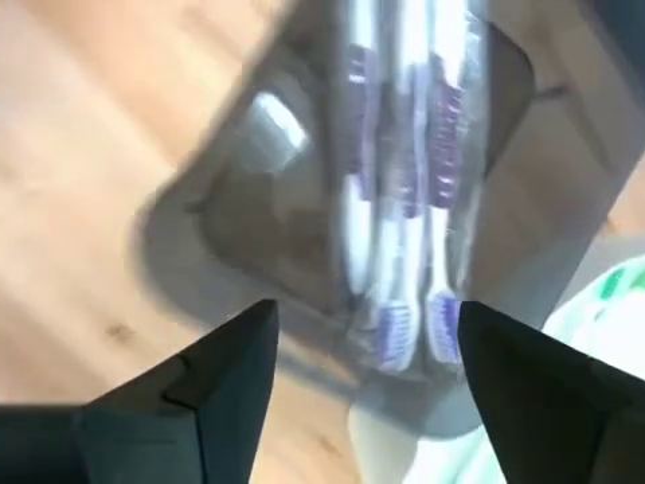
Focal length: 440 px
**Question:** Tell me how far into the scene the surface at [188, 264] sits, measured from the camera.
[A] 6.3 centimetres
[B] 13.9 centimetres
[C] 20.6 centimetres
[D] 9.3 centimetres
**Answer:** C

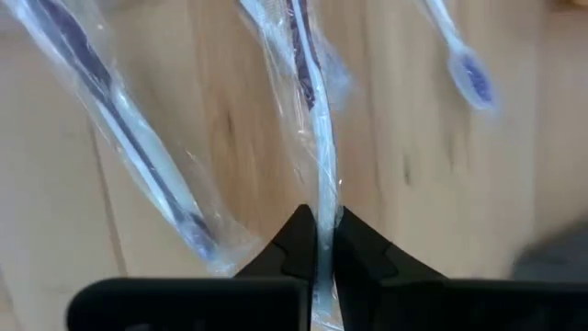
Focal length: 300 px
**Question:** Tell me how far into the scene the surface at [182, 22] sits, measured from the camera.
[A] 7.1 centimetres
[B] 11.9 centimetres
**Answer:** B

